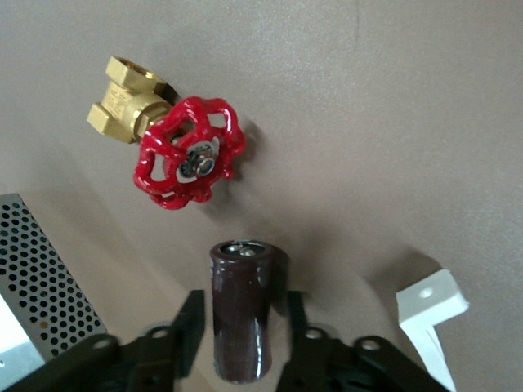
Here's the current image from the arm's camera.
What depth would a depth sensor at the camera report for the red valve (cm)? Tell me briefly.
Roughly 12.6 cm.
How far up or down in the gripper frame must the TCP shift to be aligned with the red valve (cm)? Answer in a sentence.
Go 8.3 cm up.
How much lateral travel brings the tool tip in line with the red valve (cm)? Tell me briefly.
Something like 1.5 cm left.
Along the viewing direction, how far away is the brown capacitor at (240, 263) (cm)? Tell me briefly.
Looks like 13.6 cm.
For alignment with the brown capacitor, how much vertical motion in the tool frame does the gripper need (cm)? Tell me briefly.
3.7 cm up in the tool frame.
